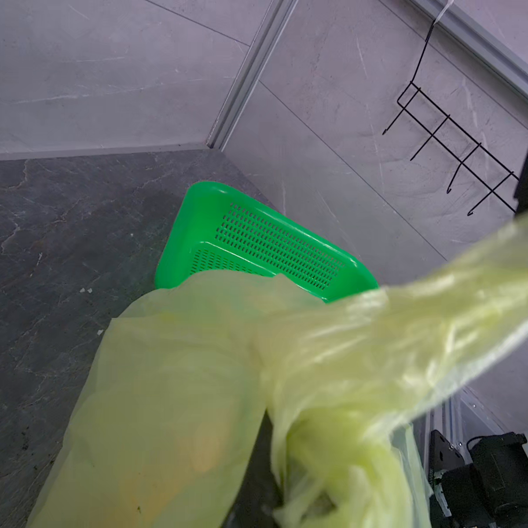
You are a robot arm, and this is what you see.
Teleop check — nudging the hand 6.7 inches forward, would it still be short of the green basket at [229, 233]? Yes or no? Yes.
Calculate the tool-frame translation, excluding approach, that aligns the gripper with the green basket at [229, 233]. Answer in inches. Go 3.7 inches to the left and 4.4 inches down.
